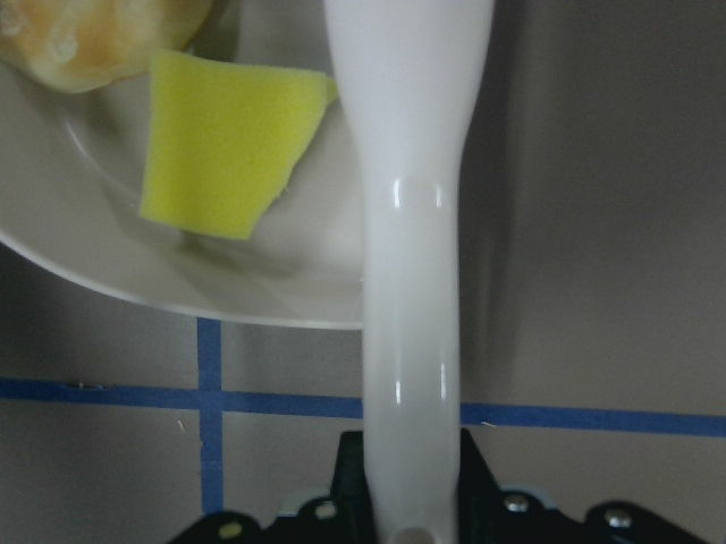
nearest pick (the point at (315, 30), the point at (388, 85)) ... The point at (388, 85)
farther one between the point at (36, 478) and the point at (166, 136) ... The point at (36, 478)
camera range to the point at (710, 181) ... 200 mm
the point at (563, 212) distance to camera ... 205 mm
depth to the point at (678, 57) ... 189 mm
